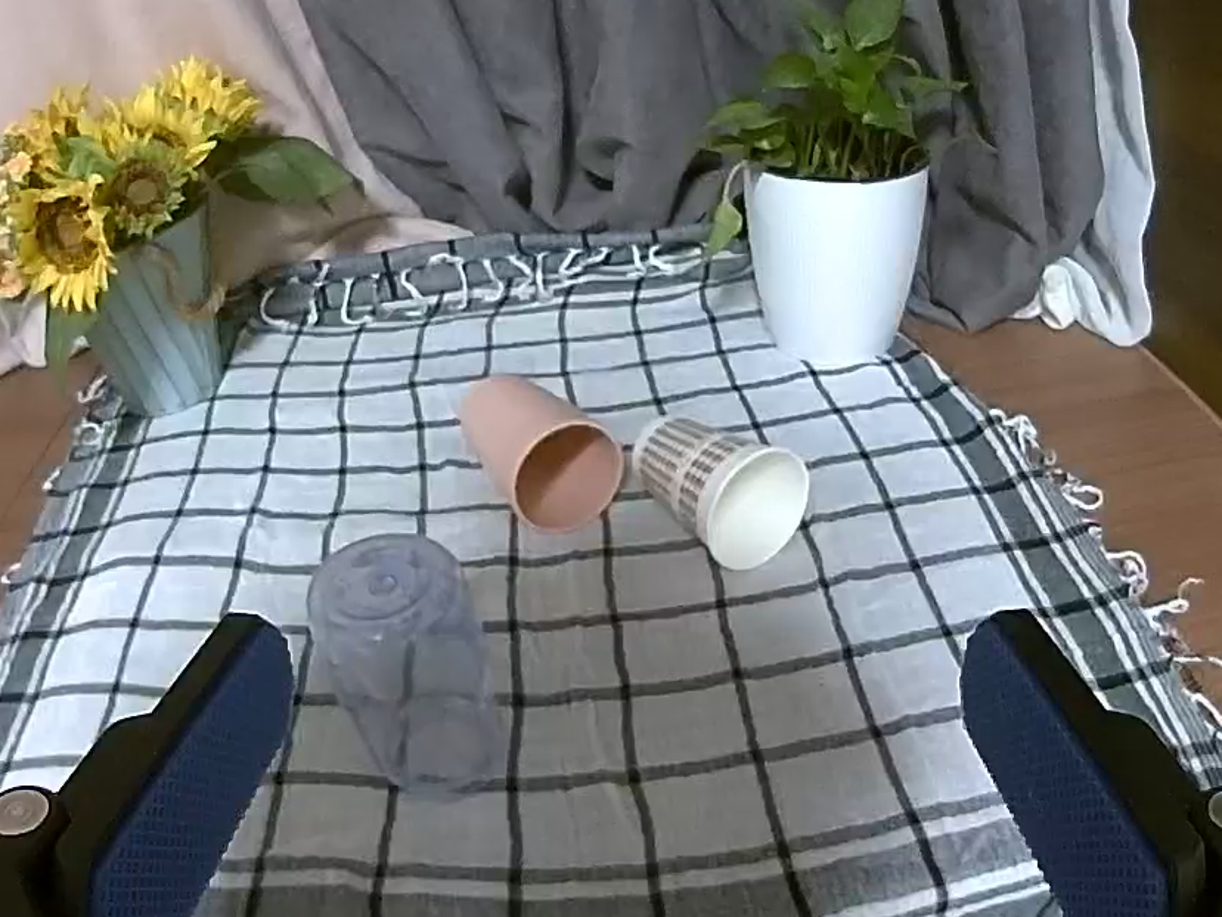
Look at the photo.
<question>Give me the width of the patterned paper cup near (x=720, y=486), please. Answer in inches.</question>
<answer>around 2.4 in</answer>
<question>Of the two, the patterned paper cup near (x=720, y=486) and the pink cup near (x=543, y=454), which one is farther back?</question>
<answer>the pink cup</answer>
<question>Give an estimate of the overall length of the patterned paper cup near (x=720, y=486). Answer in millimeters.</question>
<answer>around 103 mm</answer>
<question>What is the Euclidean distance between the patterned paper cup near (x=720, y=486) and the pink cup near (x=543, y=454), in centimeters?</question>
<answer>around 13.5 cm</answer>
